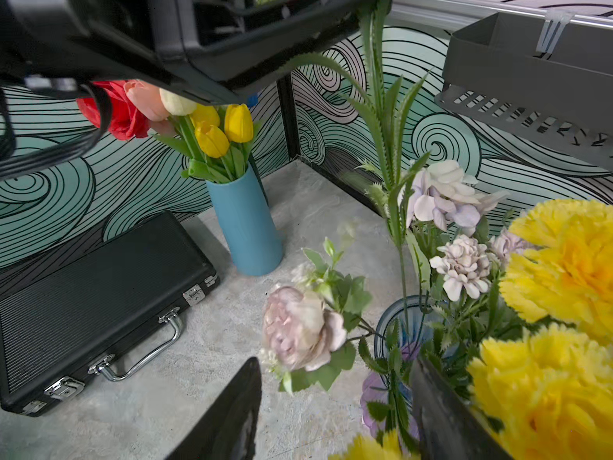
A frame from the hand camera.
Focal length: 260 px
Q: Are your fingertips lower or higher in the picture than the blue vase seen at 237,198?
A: lower
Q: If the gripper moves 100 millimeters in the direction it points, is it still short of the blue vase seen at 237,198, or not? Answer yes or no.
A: yes
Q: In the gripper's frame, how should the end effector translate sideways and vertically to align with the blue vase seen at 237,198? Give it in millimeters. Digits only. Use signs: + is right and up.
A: [-149, -63]
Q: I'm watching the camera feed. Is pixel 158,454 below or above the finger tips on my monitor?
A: below
